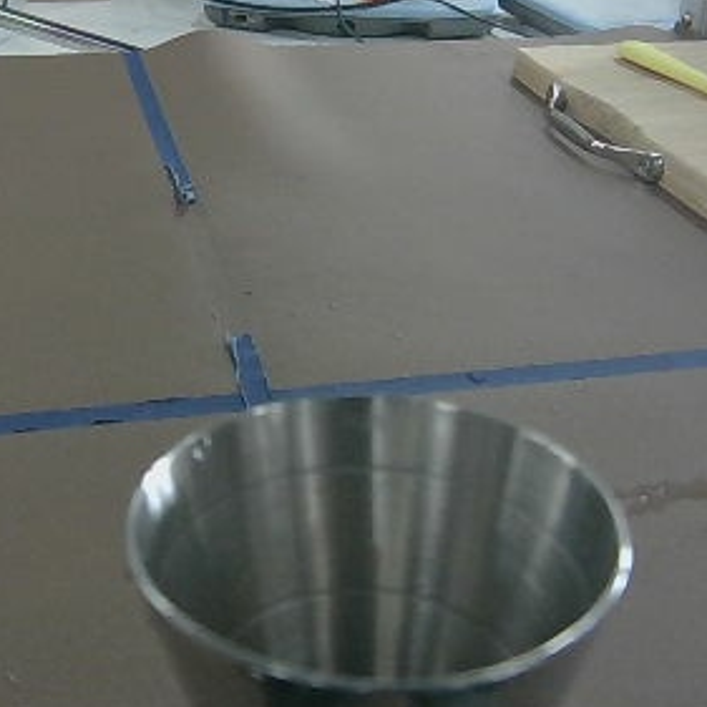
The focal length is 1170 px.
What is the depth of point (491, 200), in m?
0.509
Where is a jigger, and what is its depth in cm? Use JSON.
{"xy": [381, 582], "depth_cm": 19.0}
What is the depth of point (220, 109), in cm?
61.7
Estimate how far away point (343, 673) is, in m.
0.188
